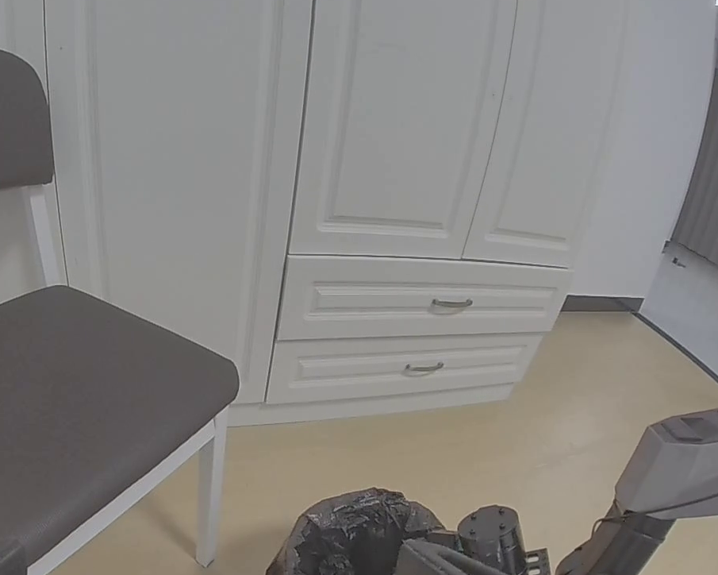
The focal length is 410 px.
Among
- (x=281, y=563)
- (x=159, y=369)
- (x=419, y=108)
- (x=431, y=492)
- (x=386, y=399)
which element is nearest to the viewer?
(x=159, y=369)

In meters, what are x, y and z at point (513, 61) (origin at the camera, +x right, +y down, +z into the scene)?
(0.324, -0.434, 0.788)

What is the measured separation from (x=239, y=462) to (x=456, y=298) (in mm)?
610

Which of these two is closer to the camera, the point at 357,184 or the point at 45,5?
the point at 45,5

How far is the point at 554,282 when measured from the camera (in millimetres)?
1102

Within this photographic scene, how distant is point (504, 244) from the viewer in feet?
3.22

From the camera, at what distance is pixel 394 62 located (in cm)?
69.0

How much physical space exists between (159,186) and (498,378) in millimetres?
1030

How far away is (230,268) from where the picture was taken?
72.1cm

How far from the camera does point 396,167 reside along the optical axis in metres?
0.78

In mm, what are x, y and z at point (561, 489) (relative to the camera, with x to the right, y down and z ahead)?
(556, 488, 1003)

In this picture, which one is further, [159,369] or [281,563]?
[281,563]

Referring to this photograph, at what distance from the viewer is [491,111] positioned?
81.4 centimetres

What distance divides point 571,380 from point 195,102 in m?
1.55

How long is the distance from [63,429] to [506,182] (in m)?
0.92

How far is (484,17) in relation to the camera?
723mm

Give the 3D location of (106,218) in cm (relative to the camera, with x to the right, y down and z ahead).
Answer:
(-39.9, -12.6, 58.3)

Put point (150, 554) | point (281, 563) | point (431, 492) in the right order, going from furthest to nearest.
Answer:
point (431, 492), point (150, 554), point (281, 563)

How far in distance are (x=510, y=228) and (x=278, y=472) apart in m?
0.75

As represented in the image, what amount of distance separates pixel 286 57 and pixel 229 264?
14.22 inches

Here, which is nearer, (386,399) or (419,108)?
(419,108)

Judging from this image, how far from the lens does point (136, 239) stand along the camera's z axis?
62.2 cm

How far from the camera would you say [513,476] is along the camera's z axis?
1008mm
